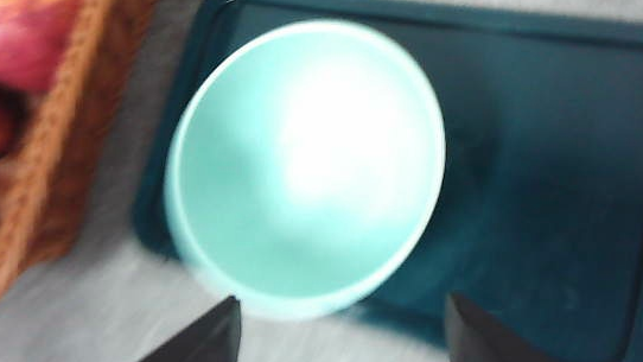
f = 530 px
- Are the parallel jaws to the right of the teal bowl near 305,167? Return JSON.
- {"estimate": true}
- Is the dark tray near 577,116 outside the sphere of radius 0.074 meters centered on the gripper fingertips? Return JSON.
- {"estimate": true}
